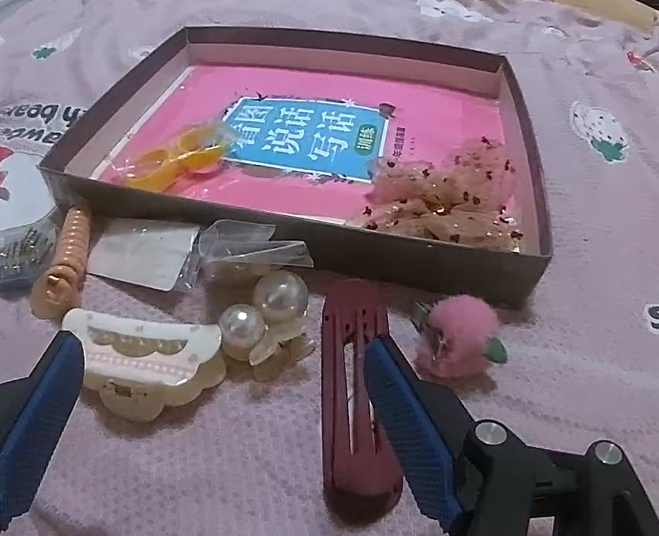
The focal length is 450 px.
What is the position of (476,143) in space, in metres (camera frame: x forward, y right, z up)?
(0.251, 0.090, 0.070)

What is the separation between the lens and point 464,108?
350 mm

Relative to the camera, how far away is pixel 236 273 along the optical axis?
0.198m

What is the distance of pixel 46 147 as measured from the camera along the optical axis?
307mm

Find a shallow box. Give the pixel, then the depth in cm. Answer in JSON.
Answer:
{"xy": [526, 213], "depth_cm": 25.5}

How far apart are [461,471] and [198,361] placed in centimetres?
12.8

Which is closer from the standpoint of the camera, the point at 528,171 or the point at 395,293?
the point at 395,293

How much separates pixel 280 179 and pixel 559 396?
0.696ft

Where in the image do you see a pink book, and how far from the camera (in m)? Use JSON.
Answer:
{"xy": [302, 139], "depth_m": 0.313}

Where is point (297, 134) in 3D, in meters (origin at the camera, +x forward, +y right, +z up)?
(0.316, -0.022, 0.096)

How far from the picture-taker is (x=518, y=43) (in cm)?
43.5

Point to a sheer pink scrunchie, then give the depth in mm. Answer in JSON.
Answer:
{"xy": [449, 198], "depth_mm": 248}

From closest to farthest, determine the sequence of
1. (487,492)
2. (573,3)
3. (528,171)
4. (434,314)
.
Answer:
(487,492), (434,314), (528,171), (573,3)

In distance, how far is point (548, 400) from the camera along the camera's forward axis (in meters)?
0.192

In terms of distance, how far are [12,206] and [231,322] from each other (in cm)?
20.8

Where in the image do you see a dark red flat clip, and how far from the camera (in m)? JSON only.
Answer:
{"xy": [350, 404], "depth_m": 0.190}

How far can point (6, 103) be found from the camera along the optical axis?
35.5 cm

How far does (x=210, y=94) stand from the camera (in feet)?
1.181

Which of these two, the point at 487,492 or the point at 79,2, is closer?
the point at 487,492

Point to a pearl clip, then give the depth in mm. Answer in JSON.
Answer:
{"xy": [265, 319], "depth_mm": 194}

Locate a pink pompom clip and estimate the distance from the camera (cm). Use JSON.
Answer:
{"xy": [456, 338], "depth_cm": 18.6}

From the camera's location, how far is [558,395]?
7.61 inches

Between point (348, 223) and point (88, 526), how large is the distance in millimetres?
208
